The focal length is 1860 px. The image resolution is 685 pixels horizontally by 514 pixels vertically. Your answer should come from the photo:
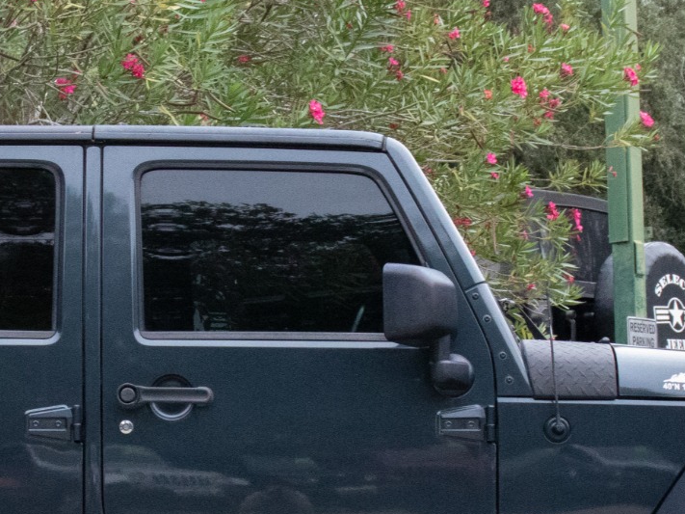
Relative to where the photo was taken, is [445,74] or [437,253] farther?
[445,74]

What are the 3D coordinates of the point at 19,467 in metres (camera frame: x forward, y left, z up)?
(5.26, 0.92, -0.60)

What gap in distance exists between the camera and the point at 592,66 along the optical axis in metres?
8.65

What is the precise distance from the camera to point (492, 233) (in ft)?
28.9

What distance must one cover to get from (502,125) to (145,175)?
11.3 ft

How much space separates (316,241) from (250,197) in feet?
0.77

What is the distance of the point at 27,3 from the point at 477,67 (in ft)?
7.86

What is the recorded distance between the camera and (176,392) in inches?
209

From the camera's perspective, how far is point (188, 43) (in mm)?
7639

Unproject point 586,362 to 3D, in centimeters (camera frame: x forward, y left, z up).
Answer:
(548, -71, -31)

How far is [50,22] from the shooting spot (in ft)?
24.2

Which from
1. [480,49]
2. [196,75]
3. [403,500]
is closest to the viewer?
[403,500]

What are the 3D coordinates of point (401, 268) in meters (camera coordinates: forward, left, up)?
(5.26, -0.16, -0.03)

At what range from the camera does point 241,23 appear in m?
8.80

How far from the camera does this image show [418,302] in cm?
519

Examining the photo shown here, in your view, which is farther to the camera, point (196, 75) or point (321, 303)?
point (196, 75)

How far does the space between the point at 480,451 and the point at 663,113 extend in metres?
24.3

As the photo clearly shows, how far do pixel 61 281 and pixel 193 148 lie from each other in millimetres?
561

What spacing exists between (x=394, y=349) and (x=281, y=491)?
522 millimetres

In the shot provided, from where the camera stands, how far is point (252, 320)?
5.42 meters

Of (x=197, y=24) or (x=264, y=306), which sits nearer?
(x=264, y=306)

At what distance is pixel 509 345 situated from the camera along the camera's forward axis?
546cm

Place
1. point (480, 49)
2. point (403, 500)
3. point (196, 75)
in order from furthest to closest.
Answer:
point (480, 49)
point (196, 75)
point (403, 500)
